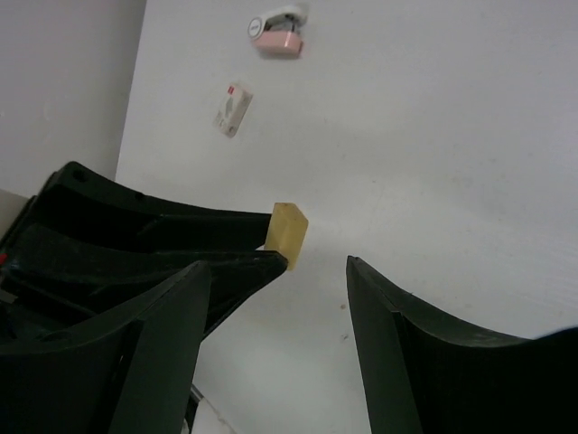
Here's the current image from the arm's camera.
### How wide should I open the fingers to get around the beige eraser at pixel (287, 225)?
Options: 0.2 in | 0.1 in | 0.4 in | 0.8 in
0.8 in

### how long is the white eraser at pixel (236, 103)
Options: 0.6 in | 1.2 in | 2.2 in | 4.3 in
2.2 in

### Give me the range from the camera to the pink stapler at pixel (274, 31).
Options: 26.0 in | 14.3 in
14.3 in

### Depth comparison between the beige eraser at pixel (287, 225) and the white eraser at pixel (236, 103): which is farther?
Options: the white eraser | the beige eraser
the white eraser

